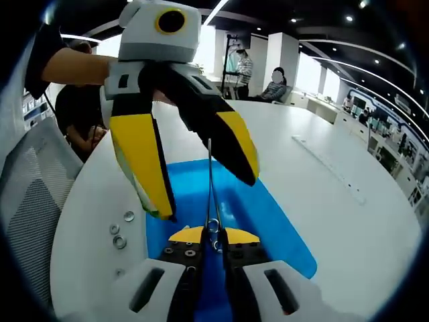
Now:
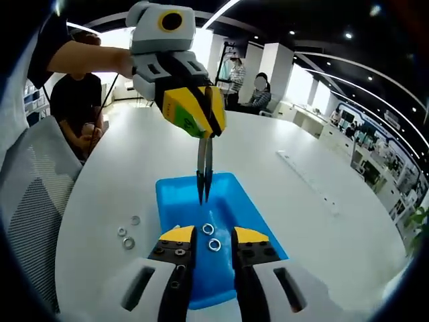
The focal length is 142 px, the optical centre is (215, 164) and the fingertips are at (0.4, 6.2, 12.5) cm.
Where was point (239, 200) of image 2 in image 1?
[253, 190]
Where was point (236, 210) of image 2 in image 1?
[248, 201]
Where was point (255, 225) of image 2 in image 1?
[271, 217]
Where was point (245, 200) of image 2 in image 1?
[261, 190]
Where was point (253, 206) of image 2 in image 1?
[270, 195]
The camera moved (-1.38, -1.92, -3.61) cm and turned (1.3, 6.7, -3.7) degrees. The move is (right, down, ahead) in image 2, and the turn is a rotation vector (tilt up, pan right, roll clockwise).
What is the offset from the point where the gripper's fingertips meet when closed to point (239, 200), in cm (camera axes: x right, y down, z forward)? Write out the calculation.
Match in image 1: (253, 190)
Lens distortion: small
With the camera's turn undone = (253, 190) rotated by (-1.3, -6.7, 3.7) degrees = (234, 195)
Parallax in x = 234 - 239 = -5 px, too small to triangulate
Estimated depth ≈ 20.6 cm
Right of the camera ≈ 3.6 cm
Down from the camera ≈ 5.4 cm
From the fingertips = (right, down, depth) - fingertips = (3.6, 5.4, 20.6) - (0.4, 6.2, 12.5) = (3.2, -0.8, 8.1) cm
Is that point where the fingertips would close? no
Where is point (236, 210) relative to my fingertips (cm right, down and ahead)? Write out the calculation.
Match in image 1: (248, 201)
Lens distortion: small
With the camera's turn undone = (248, 201) rotated by (-1.3, -6.7, 3.7) degrees = (229, 205)
Parallax in x = 229 - 236 = -7 px, too small to triangulate
Estimated depth ≈ 21.1 cm
Right of the camera ≈ 3.2 cm
Down from the camera ≈ 7.2 cm
From the fingertips = (right, down, depth) - fingertips = (3.2, 7.2, 21.1) - (0.4, 6.2, 12.5) = (2.8, 1.0, 8.6) cm
Is that point where the fingertips would close? no
